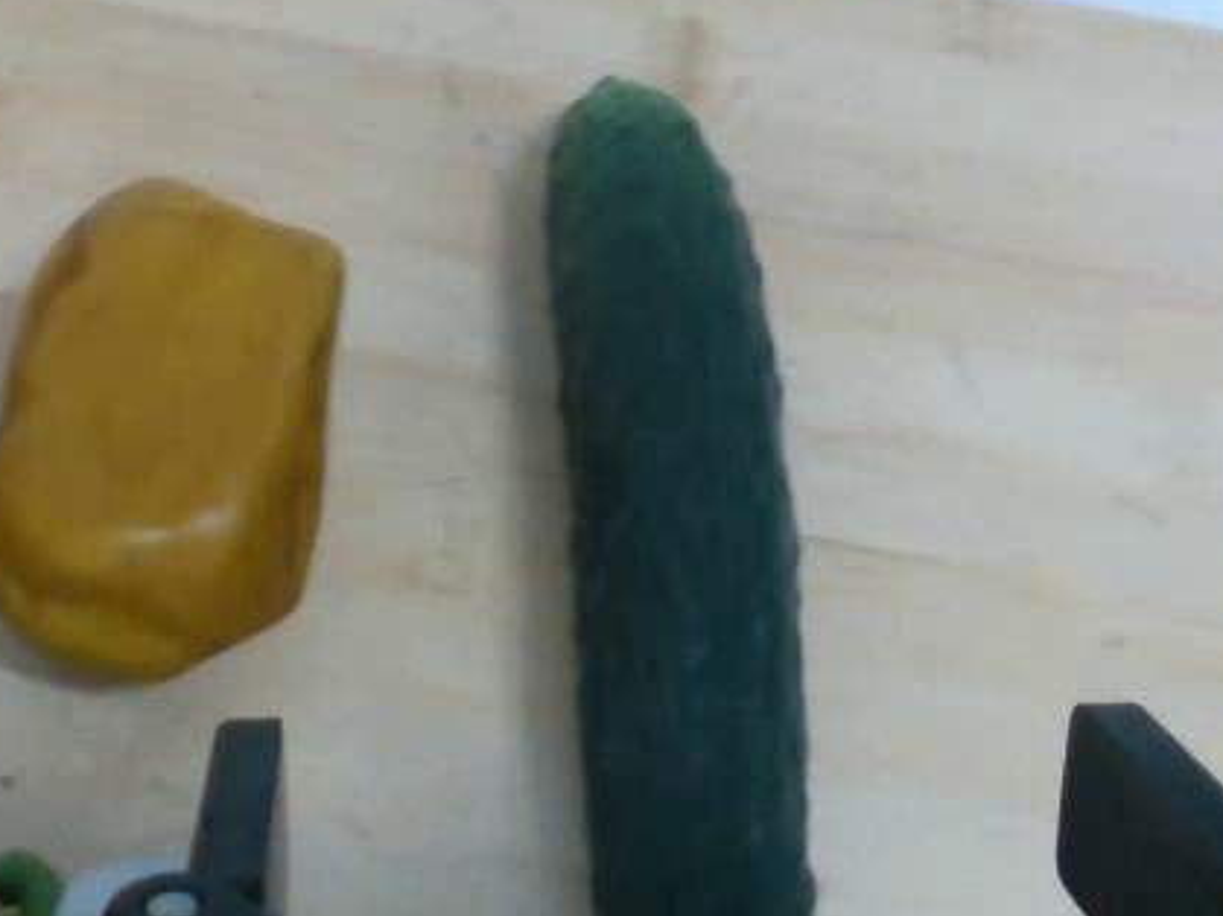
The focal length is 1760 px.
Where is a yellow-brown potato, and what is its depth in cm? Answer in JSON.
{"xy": [159, 436], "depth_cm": 28.4}
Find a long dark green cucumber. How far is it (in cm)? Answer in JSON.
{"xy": [684, 538], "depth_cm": 29.7}
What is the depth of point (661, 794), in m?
0.286
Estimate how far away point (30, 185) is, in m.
0.360
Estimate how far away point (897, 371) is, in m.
0.358
